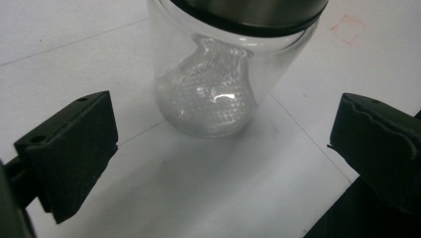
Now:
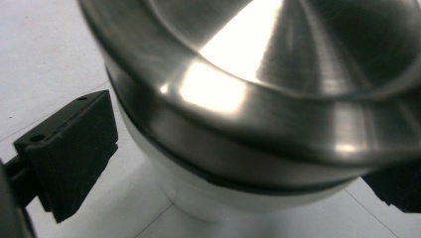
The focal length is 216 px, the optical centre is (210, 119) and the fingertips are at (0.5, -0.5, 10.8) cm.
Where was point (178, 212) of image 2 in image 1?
[168, 127]
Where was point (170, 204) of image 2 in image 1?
[164, 119]
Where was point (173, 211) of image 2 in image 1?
[165, 126]
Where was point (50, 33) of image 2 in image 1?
out of view
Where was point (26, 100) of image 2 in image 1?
[53, 30]
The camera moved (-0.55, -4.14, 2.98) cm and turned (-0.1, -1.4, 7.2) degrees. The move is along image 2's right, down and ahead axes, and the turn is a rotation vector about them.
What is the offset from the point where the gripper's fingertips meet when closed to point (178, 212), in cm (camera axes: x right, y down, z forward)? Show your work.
Same point in image 1: (168, 127)
Lens distortion: small
Without the rotation = (168, 127) rotated by (0.1, 1.4, -7.2) degrees = (175, 131)
Disparity in y = 131 - 212 = -81 px
Pixels from centre = 131 - 119 = 12 px
Depth = (focal length * move down - pixels from centre * move ahead) / disparity = (216 * (-4.14) - 12 * 2.98) / (-81) = (-894.24 - 35.76) / (-81) = -930 / (-81) = 11.5 cm
Right of the camera = (x - centre x) * depth / focal length = (178 - 210) * 11.5 / 216 = -1.7 cm
Down from the camera = (y - centre y) * depth / focal length = (212 - 119) * 11.5 / 216 = 5.0 cm
Offset = (right, down, depth) - fingertips = (-1.7, 5.0, 11.5) - (0.5, -0.5, 10.8) = (-2.2, 5.5, 0.7) cm
Would closing now pinch that exact spot? no
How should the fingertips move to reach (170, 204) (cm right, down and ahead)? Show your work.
Same point in image 1: (164, 119)
Lens distortion: small
Without the rotation = (164, 119) rotated by (0.1, 1.4, -7.2) degrees = (170, 124)
Disparity in y = 124 - 204 = -80 px
Pixels from centre = 124 - 119 = 5 px
Depth = (focal length * move down - pixels from centre * move ahead) / disparity = (216 * (-4.14) - 5 * 2.98) / (-80) = (-894.24 - 14.9) / (-80) = -909.14 / (-80) = 11.4 cm
Right of the camera = (x - centre x) * depth / focal length = (170 - 210) * 11.4 / 216 = -2.1 cm
Down from the camera = (y - centre y) * depth / focal length = (204 - 119) * 11.4 / 216 = 4.5 cm
Offset = (right, down, depth) - fingertips = (-2.1, 4.5, 11.4) - (0.5, -0.5, 10.8) = (-2.6, 5.0, 0.6) cm
Would closing now pinch that exact spot? no
